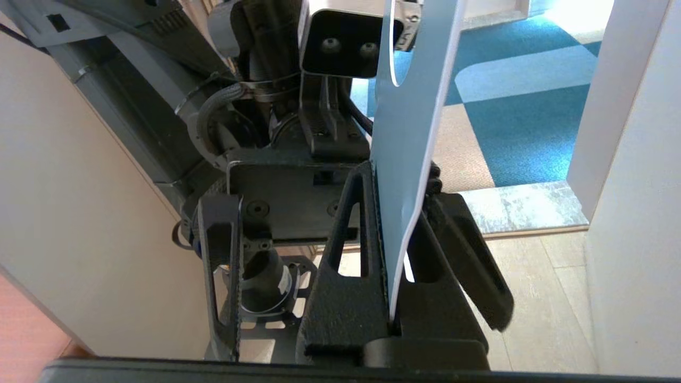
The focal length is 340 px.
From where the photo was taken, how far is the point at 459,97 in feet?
6.256

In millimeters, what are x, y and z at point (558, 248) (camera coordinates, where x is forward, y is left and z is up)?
(1083, -693, -175)

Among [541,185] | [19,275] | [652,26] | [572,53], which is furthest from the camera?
[572,53]

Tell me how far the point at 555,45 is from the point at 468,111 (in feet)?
2.857

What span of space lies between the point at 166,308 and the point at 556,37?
2562 mm

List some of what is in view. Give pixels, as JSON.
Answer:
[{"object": "sign", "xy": [409, 133]}]

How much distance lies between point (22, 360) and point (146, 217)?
32.4 centimetres

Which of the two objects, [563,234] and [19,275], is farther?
[563,234]

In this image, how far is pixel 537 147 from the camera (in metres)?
1.457

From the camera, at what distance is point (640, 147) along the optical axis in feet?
2.350

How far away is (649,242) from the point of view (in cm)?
63.7

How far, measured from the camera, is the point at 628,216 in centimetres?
74.5

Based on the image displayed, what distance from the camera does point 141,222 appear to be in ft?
2.522

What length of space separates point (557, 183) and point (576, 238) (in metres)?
0.254

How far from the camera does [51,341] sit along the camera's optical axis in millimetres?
631

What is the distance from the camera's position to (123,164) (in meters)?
0.730

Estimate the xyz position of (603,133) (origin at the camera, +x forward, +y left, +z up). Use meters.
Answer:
(0.963, -0.745, 0.172)

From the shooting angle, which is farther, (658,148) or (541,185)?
(541,185)
